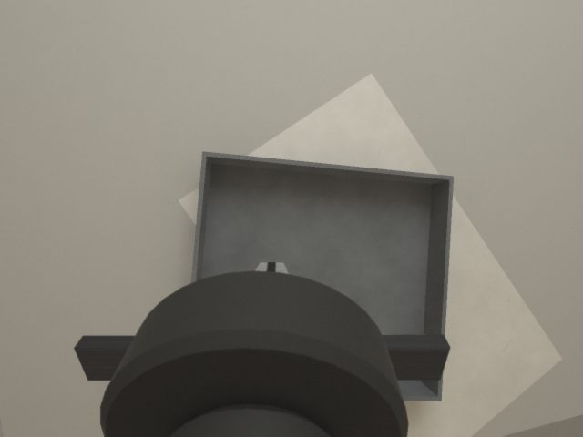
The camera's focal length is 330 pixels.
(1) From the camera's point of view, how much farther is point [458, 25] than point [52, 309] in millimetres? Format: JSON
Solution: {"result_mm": 61}
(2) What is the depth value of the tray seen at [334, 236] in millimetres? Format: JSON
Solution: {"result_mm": 369}
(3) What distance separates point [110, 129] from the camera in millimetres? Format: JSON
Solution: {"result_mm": 349}
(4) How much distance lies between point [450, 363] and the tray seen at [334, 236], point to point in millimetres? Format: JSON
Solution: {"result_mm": 202}
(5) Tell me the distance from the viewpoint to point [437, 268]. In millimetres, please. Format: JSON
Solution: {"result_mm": 359}
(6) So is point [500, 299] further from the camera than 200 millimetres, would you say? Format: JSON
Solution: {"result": true}
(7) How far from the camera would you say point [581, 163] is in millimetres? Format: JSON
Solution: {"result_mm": 411}
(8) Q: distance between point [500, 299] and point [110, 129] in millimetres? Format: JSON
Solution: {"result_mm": 481}
